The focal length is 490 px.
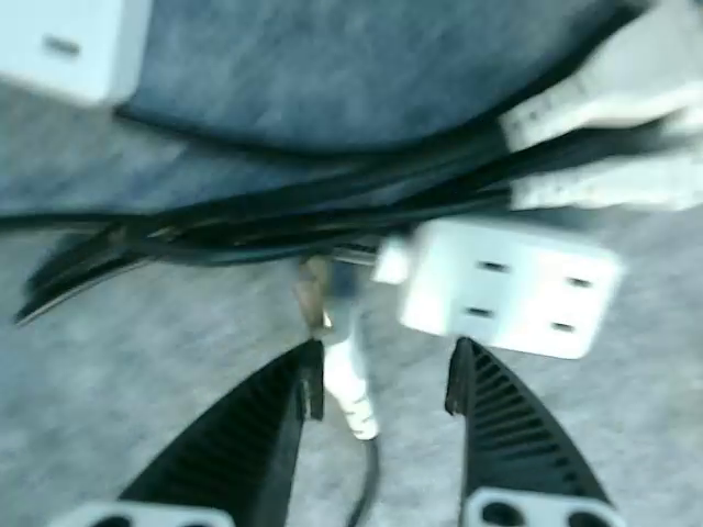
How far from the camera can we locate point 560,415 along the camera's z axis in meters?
0.16

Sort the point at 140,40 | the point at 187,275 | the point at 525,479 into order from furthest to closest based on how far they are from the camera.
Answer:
the point at 187,275 → the point at 140,40 → the point at 525,479

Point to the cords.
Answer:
(275, 209)

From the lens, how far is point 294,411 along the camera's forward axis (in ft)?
0.36

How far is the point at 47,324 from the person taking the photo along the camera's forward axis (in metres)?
0.14

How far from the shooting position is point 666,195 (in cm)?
12.5

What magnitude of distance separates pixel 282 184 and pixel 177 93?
0.03 metres

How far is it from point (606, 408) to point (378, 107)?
12.0cm

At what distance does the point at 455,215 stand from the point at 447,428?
0.07 meters

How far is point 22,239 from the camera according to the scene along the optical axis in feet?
0.42

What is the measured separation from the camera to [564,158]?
0.12 metres

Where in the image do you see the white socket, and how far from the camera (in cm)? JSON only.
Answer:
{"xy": [499, 288], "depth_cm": 12.2}

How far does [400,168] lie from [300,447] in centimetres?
9.2

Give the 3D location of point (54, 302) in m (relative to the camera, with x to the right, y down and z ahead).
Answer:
(-0.084, 0.010, 0.135)

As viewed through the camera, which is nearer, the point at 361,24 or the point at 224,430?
the point at 224,430

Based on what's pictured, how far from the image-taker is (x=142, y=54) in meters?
0.12

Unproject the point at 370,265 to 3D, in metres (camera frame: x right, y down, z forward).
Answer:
(0.002, 0.000, 0.137)

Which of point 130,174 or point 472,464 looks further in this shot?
point 130,174

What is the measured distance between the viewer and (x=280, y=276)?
13.8 centimetres
